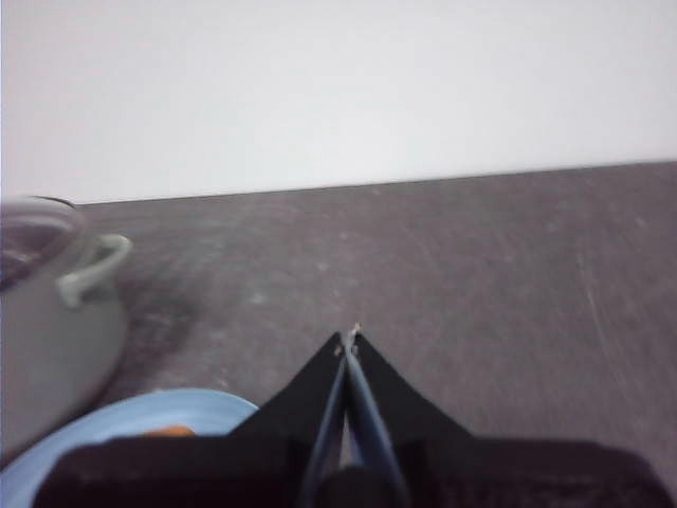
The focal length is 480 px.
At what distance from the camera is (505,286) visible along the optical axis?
1.543ft

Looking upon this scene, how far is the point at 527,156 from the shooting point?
0.734 m

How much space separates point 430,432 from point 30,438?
1.127 feet

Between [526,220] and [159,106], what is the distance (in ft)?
1.847

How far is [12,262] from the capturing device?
17.32 inches

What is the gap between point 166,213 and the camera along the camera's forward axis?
75.8 centimetres

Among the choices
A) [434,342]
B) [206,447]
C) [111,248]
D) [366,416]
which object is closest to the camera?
[206,447]

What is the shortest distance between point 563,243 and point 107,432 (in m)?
0.470

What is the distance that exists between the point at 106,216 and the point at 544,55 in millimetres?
707

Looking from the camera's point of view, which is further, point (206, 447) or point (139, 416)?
point (139, 416)

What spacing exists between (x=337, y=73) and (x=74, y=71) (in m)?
0.398

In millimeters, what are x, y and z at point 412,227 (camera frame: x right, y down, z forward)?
(84, -33, 614)

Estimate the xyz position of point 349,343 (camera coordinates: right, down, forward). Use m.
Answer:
(0.001, 0.025, 0.131)

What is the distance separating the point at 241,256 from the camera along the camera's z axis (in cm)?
59.7

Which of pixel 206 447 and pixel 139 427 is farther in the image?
pixel 139 427

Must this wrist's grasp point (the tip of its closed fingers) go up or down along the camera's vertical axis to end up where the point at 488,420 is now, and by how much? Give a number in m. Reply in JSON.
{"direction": "down", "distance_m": 0.090}

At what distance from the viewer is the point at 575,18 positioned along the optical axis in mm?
635

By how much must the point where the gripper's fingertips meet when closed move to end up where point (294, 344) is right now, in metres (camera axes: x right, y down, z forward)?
(-0.047, 0.057, 0.297)

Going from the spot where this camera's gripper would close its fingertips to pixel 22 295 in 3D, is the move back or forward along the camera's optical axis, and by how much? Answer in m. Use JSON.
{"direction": "forward", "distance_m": 0.173}

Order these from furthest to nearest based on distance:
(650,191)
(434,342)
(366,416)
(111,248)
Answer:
1. (650,191)
2. (434,342)
3. (111,248)
4. (366,416)

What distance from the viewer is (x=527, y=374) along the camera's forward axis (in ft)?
1.192

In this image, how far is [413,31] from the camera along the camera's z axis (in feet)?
2.167

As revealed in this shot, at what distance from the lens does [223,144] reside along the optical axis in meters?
0.760

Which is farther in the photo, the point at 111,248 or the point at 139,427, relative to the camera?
the point at 111,248

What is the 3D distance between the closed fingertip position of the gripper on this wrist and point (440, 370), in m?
0.264

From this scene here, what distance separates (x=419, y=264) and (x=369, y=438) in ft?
1.456

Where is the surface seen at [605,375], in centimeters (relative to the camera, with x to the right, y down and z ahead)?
(19.1, 9.1, 35.4)
